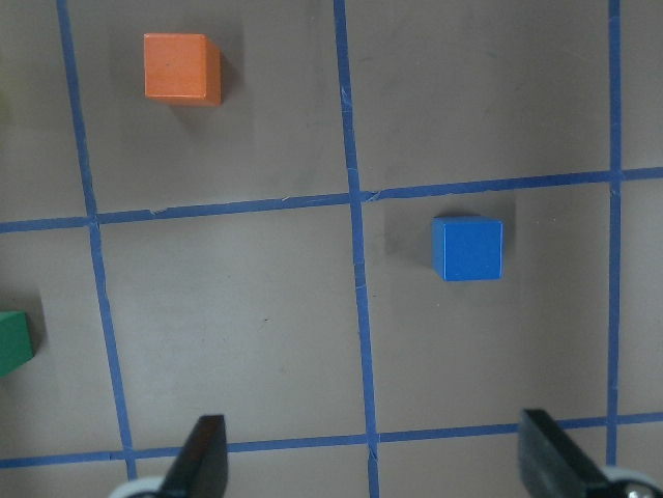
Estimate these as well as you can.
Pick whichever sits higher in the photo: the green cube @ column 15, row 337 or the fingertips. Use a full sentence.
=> In the photo, the green cube @ column 15, row 337 appears higher than the fingertips.
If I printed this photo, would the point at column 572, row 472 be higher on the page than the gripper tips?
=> No.
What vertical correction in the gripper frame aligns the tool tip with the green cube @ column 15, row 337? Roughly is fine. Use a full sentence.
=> In the gripper's own frame, the vertical correction needed to align with the green cube @ column 15, row 337 is 6 centimeters down.
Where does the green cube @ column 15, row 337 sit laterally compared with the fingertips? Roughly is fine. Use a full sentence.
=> The off-center distance of the green cube @ column 15, row 337 from the gripper centerline is 31 centimeters left.
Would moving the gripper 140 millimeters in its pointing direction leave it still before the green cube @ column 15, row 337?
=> Yes.
